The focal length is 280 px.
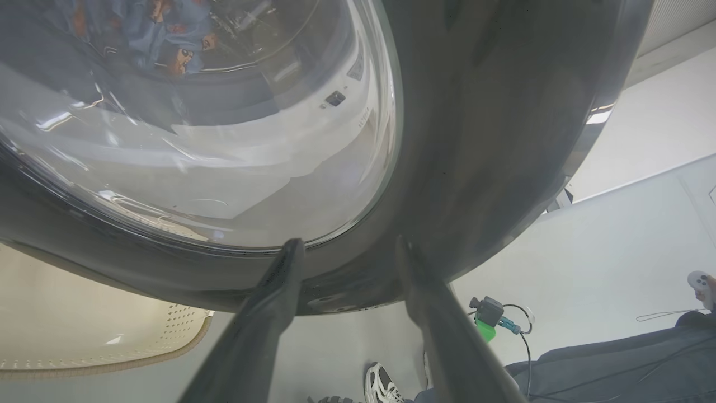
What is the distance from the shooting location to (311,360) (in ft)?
2.21

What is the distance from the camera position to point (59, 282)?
0.41m

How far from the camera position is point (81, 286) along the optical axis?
1.409ft

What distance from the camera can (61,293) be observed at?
1.336ft

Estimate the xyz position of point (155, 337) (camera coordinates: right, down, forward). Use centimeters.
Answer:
(-36.1, 25.5, 47.2)

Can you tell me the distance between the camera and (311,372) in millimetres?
656

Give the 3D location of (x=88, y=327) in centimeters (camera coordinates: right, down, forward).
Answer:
(-43.4, 21.3, 41.4)

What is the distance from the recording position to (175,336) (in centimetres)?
48.8

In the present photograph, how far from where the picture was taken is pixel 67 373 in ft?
1.21

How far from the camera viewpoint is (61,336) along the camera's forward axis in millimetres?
386

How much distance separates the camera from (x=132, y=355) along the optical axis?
43.7 centimetres

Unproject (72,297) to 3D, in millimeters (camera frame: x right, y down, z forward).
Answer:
(-463, 166, 416)
